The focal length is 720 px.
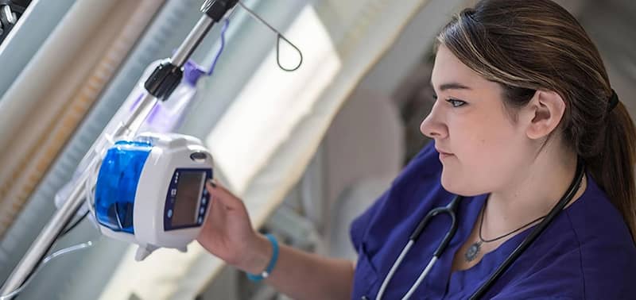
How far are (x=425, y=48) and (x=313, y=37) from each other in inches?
40.2

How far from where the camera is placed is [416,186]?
4.48 feet

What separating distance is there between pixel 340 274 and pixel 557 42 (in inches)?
24.3

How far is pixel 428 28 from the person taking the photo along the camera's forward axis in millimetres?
2082

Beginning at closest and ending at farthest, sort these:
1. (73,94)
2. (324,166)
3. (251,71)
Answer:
(73,94) < (251,71) < (324,166)

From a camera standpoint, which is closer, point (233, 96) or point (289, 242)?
point (233, 96)

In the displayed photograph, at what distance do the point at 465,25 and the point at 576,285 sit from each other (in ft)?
1.30

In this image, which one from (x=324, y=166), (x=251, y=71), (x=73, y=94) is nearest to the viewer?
(x=73, y=94)

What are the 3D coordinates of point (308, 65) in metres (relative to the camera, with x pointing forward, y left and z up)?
(1.24, 0.02, 0.15)

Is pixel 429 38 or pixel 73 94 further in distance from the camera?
pixel 429 38

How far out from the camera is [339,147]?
6.98 feet

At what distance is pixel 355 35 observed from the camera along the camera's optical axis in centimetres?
125

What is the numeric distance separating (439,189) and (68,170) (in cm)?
64

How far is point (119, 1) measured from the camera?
39.7 inches

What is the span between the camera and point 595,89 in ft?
3.47

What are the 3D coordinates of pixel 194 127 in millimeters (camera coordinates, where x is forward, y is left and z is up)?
(1231, 210, 39)

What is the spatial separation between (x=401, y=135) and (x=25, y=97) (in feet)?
4.70

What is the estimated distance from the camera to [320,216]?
2.10m

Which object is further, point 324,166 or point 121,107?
point 324,166

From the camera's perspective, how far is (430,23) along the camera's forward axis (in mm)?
2055

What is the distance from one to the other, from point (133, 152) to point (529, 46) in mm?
563

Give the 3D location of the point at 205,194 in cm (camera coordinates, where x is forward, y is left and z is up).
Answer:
(108, 17, -7)

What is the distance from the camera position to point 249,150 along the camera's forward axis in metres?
1.25
